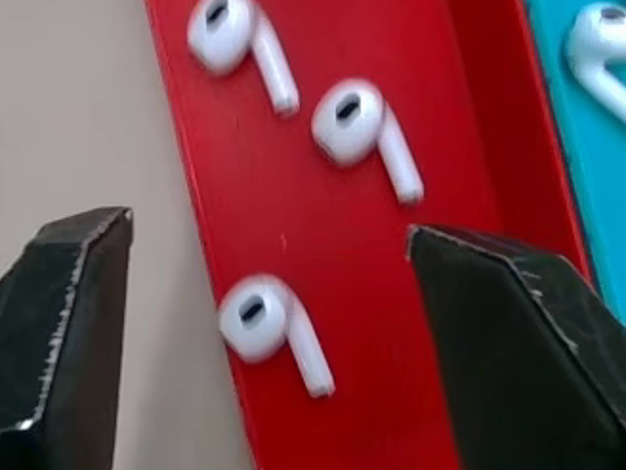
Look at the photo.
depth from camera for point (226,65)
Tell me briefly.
Looks like 179 millimeters.
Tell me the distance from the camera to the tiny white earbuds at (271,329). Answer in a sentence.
I'd say 173 millimeters.
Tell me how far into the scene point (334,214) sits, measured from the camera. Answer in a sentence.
Point (334,214) sits about 186 millimeters away.
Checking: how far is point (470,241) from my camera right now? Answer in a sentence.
I'd estimate 91 millimeters.
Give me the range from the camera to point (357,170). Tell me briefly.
Maybe 187 millimeters.
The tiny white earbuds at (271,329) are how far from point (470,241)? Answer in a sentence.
My estimate is 89 millimeters.
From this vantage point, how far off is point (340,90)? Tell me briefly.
Maybe 180 millimeters.
